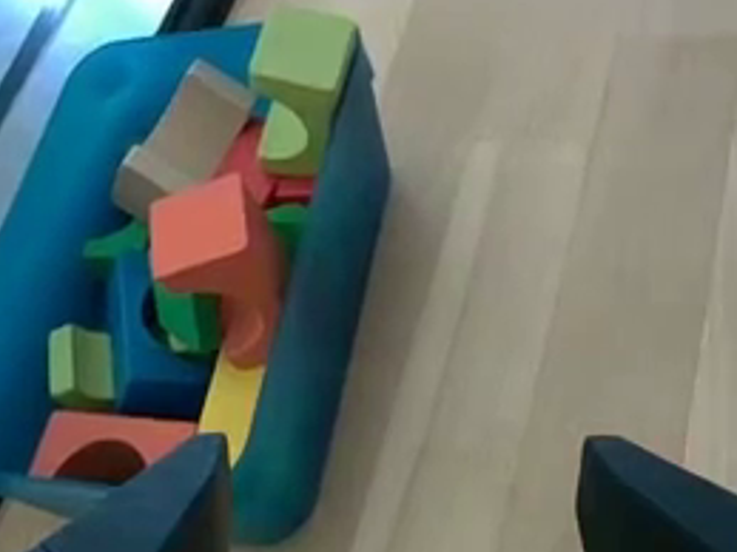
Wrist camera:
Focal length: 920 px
1. Report the point-to-point distance between the teal bin at x=237, y=274 and the surface at x=525, y=499. No need to be exact. Say it as you would aloud.
eleven centimetres
2. what is distance of the teal bin at x=237, y=274 to the camera
No need to be exact. Say it as you would aloud.
twenty-seven centimetres
3. how much deeper in the frame is the surface at x=103, y=476 than the surface at x=155, y=544
No need to be exact. Say it as you would aloud.
twenty-three centimetres
4. what is distance of the surface at x=525, y=499 to the camera
No need to be exact. Say it as you would aloud.
twenty-nine centimetres
5. Determine whether the surface at x=576, y=408 is positioned at a distance of less than 19 centimetres from the camera. True or false?
false
6. I'd like the distance from the camera to the surface at x=163, y=58. No need to be exact. Say it as you would aloud.
thirty-seven centimetres
7. How much distance separates the camera from the surface at x=468, y=285? No need to be exact. Say it as you would aloud.
thirty-four centimetres
8. Range to the surface at x=641, y=522? No need to be exact. Say it as you would aloud.
nine centimetres
